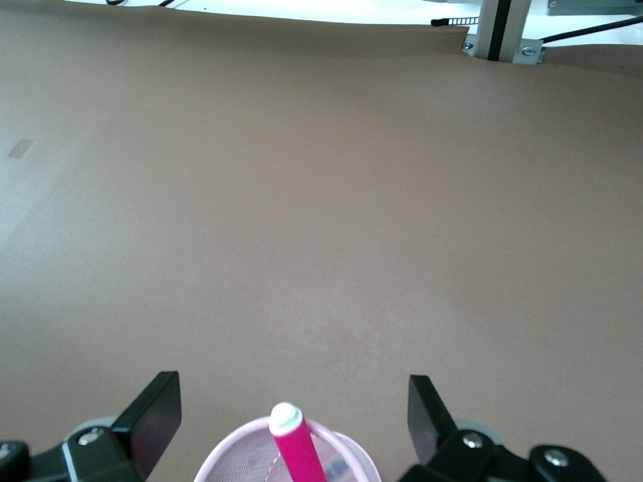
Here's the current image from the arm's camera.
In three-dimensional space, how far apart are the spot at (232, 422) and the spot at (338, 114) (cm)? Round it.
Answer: 30 cm
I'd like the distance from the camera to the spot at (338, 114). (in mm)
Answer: 407 mm
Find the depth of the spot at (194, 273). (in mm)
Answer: 350 mm
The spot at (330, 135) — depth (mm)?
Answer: 396 mm
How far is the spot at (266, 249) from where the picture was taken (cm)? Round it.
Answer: 35 cm
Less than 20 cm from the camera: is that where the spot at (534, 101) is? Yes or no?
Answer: no
